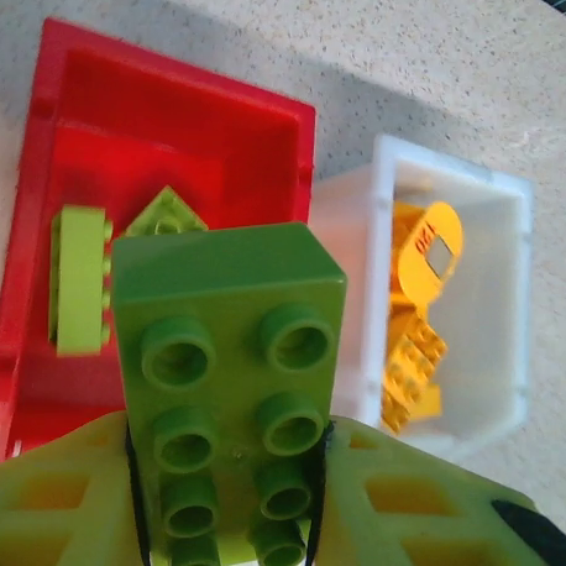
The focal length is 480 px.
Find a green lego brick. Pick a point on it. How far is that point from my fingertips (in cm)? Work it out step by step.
Where the fingertips would meet: at (228, 445), depth: about 9.3 cm
Green lego brick: at (226, 315), depth: about 6.3 cm
Forward = object depth - fingertip depth = 6.3 - 9.3 = -3.0 cm
Right of the fingertips: about -0.1 cm
Down from the fingertips: about -2.8 cm
Straight-line distance = sqrt(forward^2 + right^2 + down^2) = sqrt((-3.0)^2 + (-0.1)^2 + (-2.8)^2) = 4.1 cm
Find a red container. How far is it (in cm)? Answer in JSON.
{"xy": [127, 121], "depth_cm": 23.4}
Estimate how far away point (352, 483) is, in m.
0.07
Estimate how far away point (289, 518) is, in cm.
8.3
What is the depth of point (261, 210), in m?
0.23
